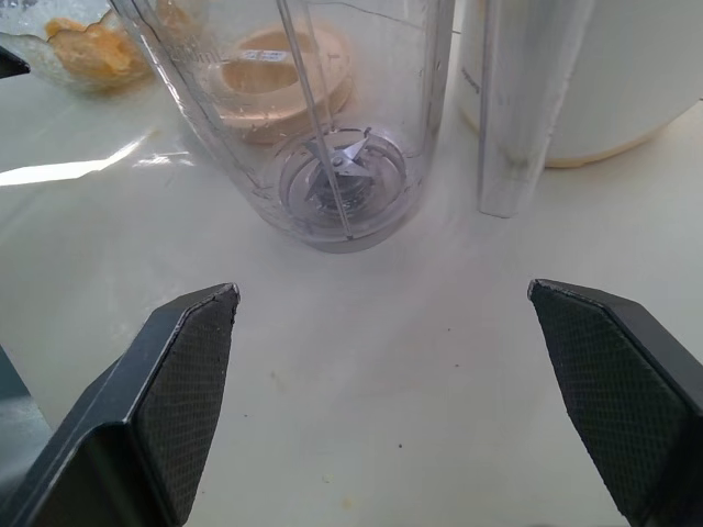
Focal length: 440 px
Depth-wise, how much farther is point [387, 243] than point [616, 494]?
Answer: around 6.5 inches
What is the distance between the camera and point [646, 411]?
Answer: around 2.5 inches
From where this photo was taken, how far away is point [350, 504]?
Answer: around 6.4 inches
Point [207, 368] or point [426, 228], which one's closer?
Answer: point [207, 368]
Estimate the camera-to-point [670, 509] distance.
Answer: around 2.4 inches
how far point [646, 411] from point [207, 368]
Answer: around 2.8 inches
